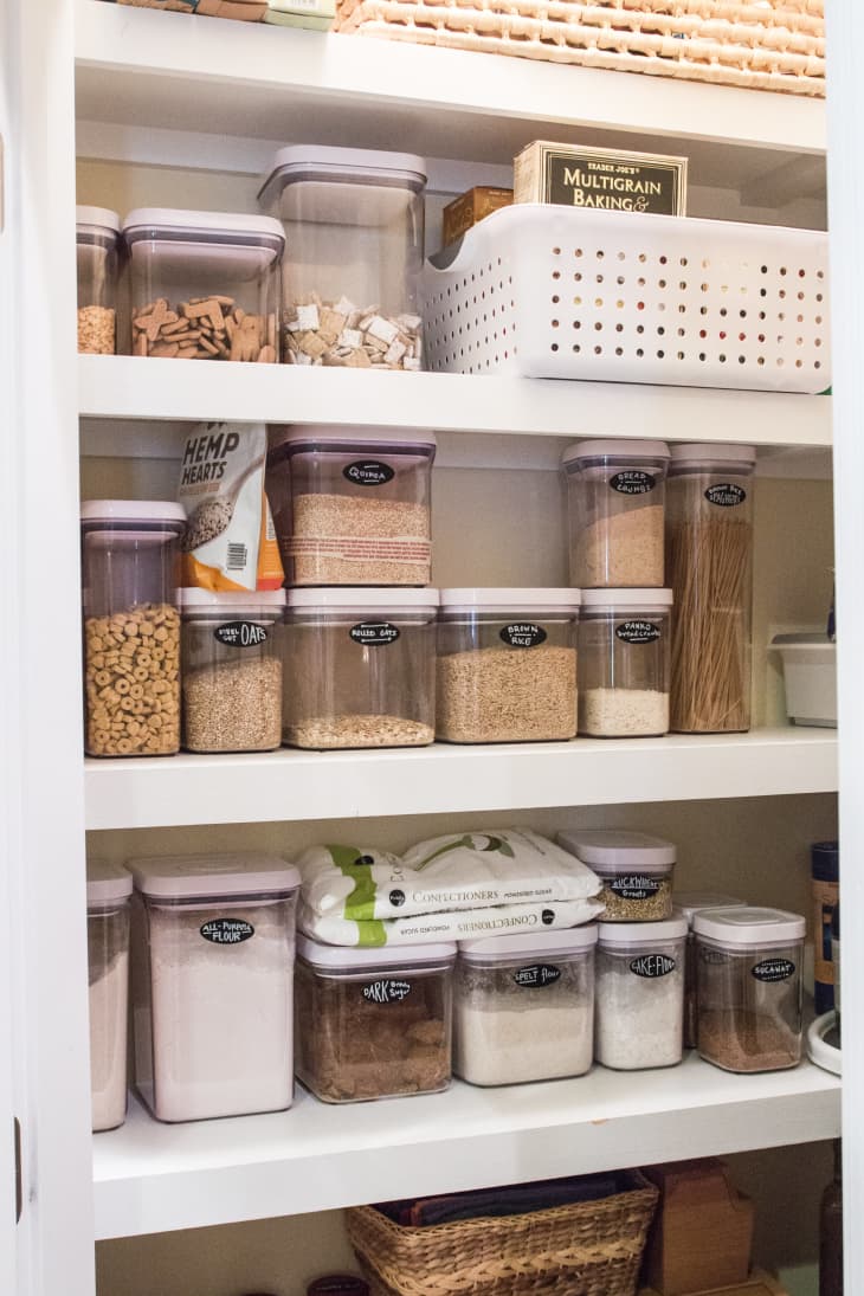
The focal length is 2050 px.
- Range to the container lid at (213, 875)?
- 2.02 m
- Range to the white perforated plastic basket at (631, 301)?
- 2.06 m
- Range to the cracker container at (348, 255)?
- 2.06 m
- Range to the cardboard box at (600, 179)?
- 2.07 m
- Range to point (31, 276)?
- 1.84 m
